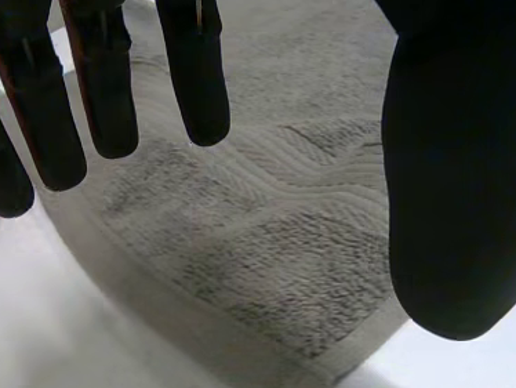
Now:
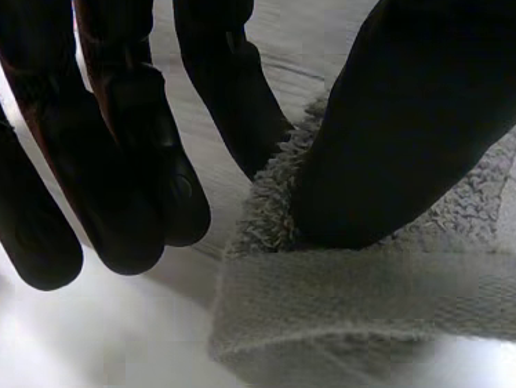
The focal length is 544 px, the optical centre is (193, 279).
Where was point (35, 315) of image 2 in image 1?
out of view
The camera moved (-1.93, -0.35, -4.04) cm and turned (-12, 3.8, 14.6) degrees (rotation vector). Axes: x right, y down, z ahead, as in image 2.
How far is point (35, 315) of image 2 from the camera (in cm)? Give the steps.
Same point in image 1: out of view, so can't triangulate
Depth by eye ≈ 24.4 cm
